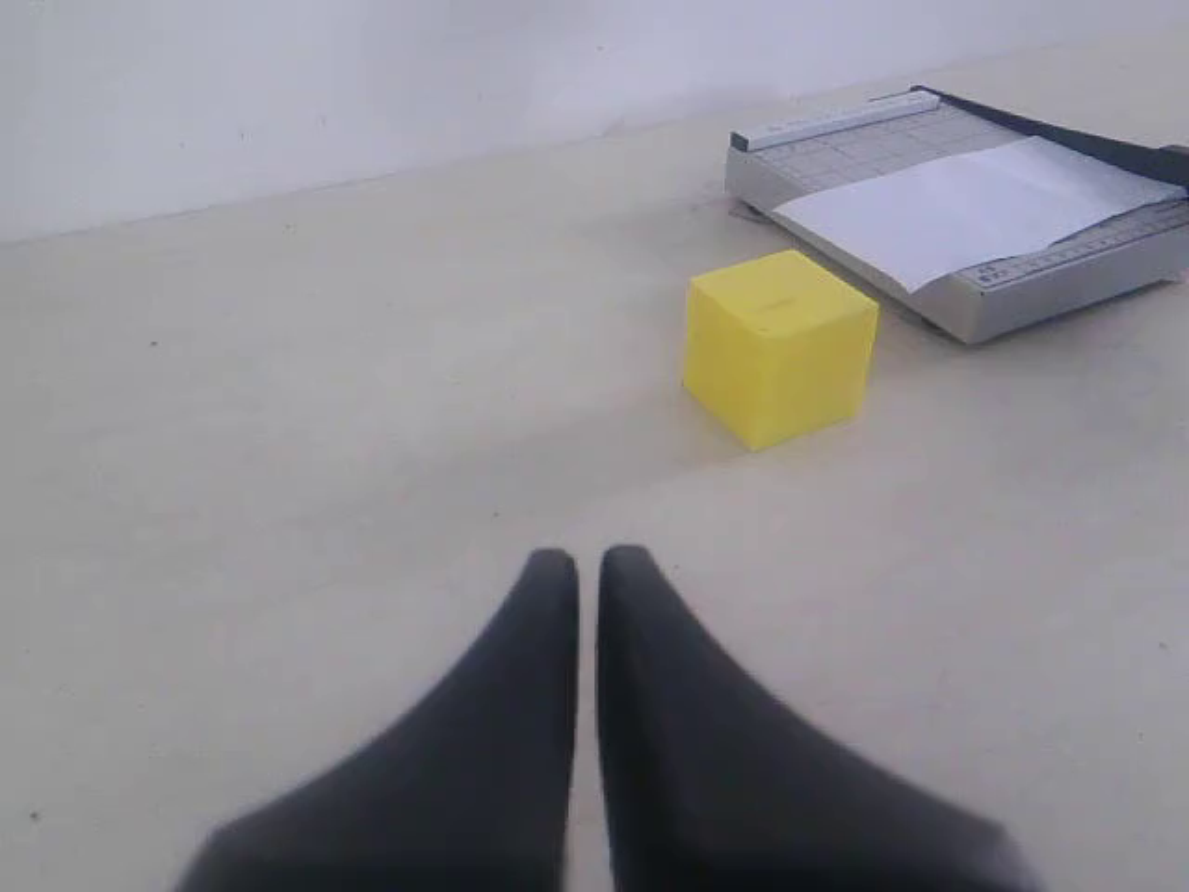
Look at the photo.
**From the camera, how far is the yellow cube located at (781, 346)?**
14.6 in

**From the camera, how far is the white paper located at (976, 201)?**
20.3 in

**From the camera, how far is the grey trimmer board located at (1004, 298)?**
17.6 in

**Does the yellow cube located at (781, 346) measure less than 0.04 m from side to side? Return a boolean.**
false

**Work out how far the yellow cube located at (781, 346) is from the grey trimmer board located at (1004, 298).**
5.9 in

